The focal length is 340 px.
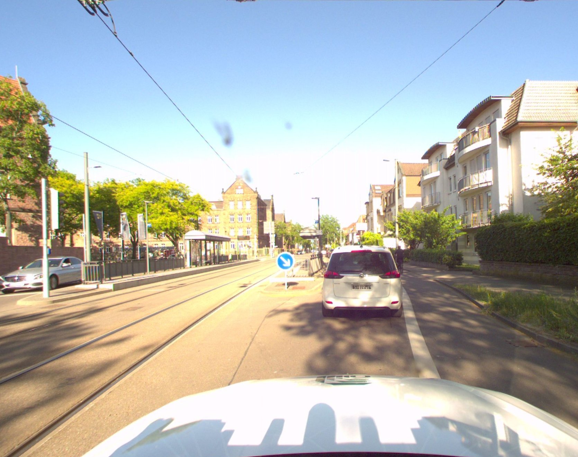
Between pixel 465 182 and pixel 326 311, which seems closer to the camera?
pixel 326 311

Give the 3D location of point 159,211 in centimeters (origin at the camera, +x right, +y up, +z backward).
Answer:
(-1762, 226, -5081)

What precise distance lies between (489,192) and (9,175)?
37247mm

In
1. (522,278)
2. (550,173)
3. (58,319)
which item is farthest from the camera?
(550,173)

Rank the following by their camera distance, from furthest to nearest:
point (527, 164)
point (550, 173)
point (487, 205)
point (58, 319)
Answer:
point (487, 205)
point (527, 164)
point (550, 173)
point (58, 319)

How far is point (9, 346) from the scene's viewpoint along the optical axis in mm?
6593

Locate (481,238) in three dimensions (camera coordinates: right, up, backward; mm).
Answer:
(9014, -447, -14488)

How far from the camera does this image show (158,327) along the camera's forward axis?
732 cm

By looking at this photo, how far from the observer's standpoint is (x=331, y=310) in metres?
7.27

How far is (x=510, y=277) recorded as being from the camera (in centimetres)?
1239

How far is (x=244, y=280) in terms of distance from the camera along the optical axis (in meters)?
18.4

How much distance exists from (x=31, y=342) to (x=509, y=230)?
1466 centimetres

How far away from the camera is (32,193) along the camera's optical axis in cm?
3186

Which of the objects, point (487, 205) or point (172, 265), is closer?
point (487, 205)

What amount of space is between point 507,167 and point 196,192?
154 feet

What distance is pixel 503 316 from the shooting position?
6.44 meters

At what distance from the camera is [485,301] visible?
8.13 m

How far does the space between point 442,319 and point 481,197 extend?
20.1 m

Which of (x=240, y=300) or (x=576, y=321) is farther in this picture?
(x=240, y=300)

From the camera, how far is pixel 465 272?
16553mm

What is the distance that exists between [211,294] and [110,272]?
8396mm

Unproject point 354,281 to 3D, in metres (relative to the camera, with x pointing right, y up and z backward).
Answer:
(1.41, -1.10, -6.84)

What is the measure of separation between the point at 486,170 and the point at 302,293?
1747 centimetres
